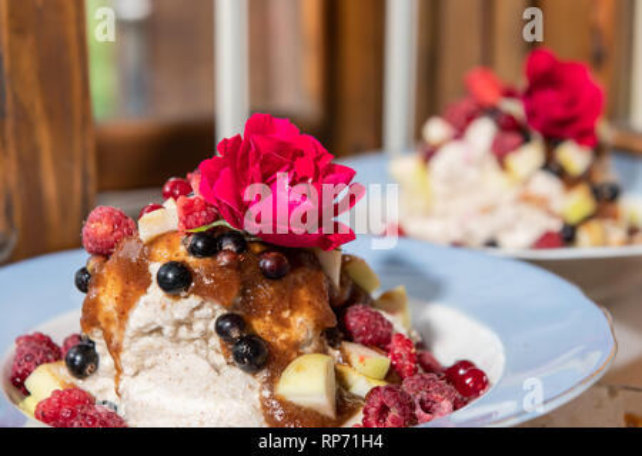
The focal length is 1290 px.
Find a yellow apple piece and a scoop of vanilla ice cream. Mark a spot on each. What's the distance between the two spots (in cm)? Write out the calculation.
Yellow apple piece: pixel (310, 384), depth ≈ 40.6 cm
Scoop of vanilla ice cream: pixel (174, 368), depth ≈ 41.5 cm
Difference across the image ≈ 4.4 cm
Depth difference = 41.5 - 40.6 = 0.9 cm
Straight-line distance = sqrt(difference across the image^2 + depth difference^2) = sqrt(4.4^2 + 0.9^2) = 4.5 cm
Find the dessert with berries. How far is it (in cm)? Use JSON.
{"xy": [238, 311], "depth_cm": 41.2}
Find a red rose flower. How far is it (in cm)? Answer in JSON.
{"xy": [280, 185], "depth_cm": 40.5}
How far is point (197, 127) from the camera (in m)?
0.853
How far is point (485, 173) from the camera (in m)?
0.677
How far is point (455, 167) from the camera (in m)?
0.682
